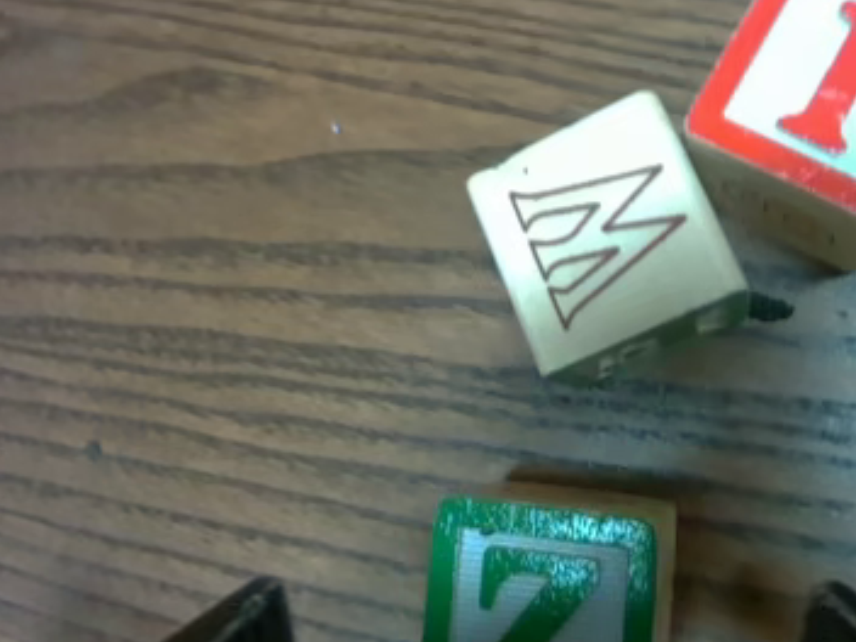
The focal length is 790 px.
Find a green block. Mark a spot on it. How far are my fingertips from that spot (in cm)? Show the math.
Where the fingertips would meet: at (540, 624), depth: about 9.5 cm
Green block: at (553, 567), depth: about 10.0 cm
Forward = object depth - fingertip depth = 10.0 - 9.5 = 0.5 cm
Right of the fingertips: about 0.2 cm
Down from the fingertips: about -0.5 cm
Straight-line distance = sqrt(forward^2 + right^2 + down^2) = sqrt(0.5^2 + 0.2^2 + (-0.5)^2) = 0.7 cm
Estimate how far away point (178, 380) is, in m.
0.15
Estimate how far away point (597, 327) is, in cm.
10.3
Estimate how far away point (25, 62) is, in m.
0.17
